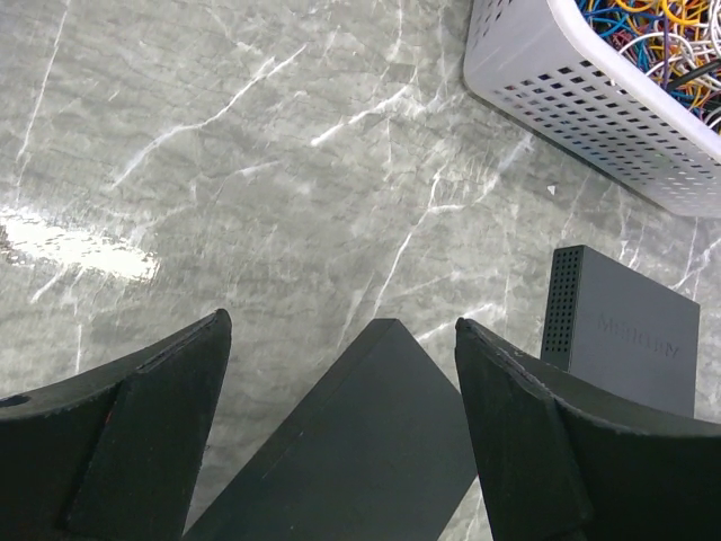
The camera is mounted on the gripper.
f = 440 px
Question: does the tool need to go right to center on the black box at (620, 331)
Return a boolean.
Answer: true

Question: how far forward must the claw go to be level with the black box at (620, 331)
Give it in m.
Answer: Roughly 0.090 m.

